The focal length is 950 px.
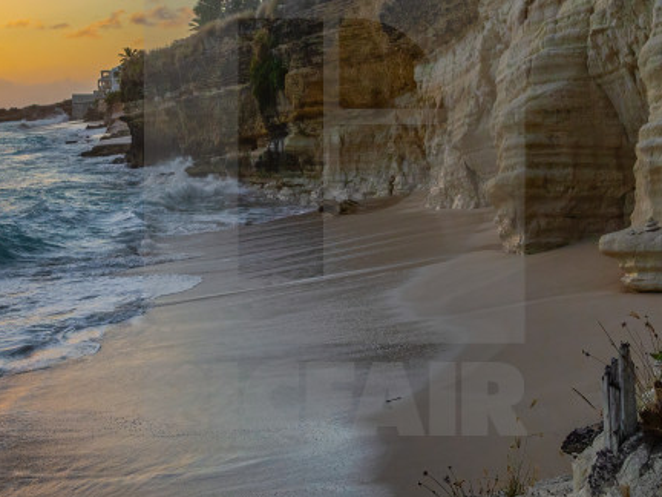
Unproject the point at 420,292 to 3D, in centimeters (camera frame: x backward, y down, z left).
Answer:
(-1067, 46, -99)

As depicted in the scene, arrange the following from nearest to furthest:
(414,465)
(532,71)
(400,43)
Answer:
(414,465), (532,71), (400,43)

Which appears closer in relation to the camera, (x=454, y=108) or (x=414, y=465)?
(x=414, y=465)

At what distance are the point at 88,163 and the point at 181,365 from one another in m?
34.3

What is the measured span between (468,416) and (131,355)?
12.7 feet

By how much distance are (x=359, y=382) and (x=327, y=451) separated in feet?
4.77

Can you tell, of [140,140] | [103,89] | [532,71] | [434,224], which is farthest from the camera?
[103,89]

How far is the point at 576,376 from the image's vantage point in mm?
6721

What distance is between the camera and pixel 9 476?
20.8 feet

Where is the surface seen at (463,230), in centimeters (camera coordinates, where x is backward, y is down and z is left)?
(-1430, -29, -199)

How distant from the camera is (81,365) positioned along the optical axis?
29.4 ft

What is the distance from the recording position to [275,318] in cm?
1014

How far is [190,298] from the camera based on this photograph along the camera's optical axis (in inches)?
465

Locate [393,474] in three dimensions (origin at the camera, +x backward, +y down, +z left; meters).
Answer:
(-5.70, 1.28, -0.36)

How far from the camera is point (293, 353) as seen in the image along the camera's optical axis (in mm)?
8662

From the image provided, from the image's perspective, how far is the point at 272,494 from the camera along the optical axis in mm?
5659

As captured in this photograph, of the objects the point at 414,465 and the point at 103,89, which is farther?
the point at 103,89

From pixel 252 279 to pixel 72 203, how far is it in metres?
12.9

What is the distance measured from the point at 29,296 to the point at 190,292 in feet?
7.61

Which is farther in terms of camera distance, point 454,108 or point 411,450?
point 454,108

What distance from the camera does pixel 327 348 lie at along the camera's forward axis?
343 inches

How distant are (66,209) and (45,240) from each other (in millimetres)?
4941

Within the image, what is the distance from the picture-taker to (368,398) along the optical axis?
7243mm
